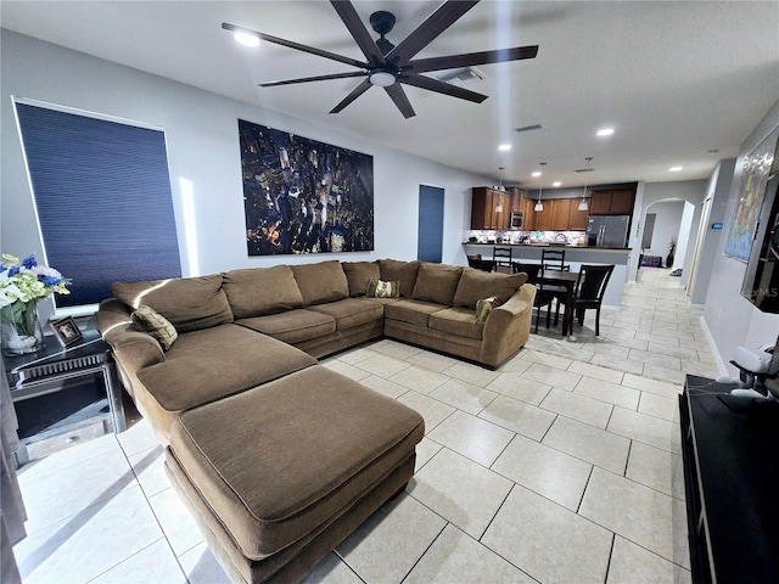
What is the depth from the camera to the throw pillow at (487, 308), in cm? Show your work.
Opposite edges: (499, 297), (475, 321)
Physical span across the view ≈ 33.3 cm
Apparent span = sqrt((499 - 475)^2 + (321 - 297)^2) = 34 px
Focal length ≈ 310 px
Depth = focal length * physical span / apparent span = 310 * 33.3 / 34 = 303.6 cm
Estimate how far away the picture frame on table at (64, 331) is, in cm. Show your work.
Opposite edges: (58, 318), (74, 345)
Physical span across the view ≈ 20.3 cm
Apparent span = sqrt((74 - 58)^2 + (345 - 318)^2) = 31 px
Depth = focal length * physical span / apparent span = 310 * 20.3 / 31 = 203.0 cm
